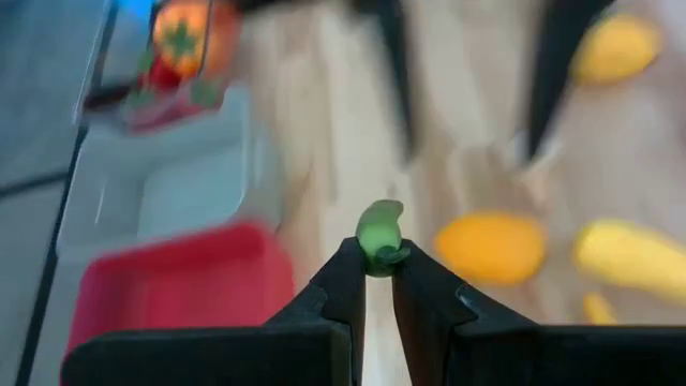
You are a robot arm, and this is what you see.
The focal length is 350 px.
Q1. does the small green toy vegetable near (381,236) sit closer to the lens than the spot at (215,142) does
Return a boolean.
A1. true

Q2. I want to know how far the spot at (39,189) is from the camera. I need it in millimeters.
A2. Looks like 1778 mm.

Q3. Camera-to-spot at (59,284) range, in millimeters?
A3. I'd estimate 1480 mm.

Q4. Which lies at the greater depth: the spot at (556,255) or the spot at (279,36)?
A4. The spot at (279,36) is deeper.

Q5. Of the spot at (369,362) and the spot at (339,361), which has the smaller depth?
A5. The spot at (339,361), by the look of it.

